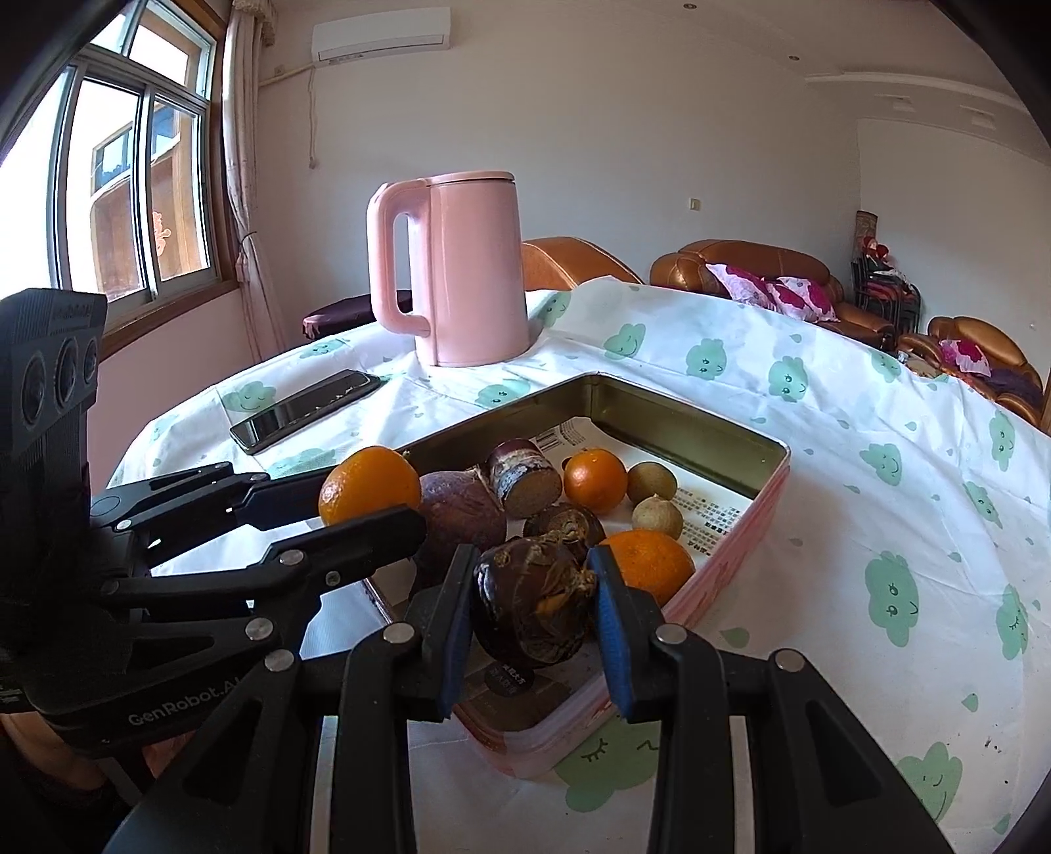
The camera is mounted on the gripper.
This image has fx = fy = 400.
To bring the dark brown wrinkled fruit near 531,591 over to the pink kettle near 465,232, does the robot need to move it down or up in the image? up
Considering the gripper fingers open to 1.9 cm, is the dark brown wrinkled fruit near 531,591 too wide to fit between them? yes
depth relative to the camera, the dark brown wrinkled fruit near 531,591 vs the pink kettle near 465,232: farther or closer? closer
